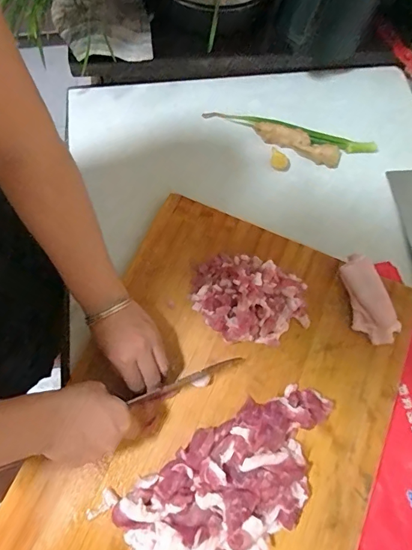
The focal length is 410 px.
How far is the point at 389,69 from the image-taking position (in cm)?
72.0

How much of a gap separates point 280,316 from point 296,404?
10.4 centimetres

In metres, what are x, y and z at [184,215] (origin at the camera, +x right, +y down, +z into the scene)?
(-0.033, -0.092, 0.590)

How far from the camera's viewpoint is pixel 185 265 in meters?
0.57

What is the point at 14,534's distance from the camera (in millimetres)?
485

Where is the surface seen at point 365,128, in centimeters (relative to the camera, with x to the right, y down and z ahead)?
(26.2, -24.9, 67.3)

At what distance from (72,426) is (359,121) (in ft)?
2.03

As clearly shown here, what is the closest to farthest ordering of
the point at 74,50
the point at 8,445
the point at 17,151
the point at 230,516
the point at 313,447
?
the point at 17,151, the point at 8,445, the point at 230,516, the point at 313,447, the point at 74,50

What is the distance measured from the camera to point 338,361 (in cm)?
54.0

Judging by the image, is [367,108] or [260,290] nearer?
[260,290]

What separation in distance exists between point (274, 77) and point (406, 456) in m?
0.60

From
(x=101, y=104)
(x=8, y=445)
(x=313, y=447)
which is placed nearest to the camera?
(x=8, y=445)

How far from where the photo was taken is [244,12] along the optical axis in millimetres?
616

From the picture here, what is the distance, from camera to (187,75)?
0.69 metres

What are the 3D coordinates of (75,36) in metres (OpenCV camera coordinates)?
(-0.209, -0.383, 0.603)

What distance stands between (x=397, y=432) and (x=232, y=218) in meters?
0.34

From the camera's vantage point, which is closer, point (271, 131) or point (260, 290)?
point (260, 290)

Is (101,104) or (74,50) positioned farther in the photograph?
(101,104)

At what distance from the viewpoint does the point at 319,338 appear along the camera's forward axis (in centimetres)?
54.8

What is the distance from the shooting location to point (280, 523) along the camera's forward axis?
0.48m

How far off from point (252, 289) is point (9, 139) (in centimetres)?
33.0

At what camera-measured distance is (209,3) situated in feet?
1.90

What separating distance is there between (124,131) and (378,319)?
0.49 meters
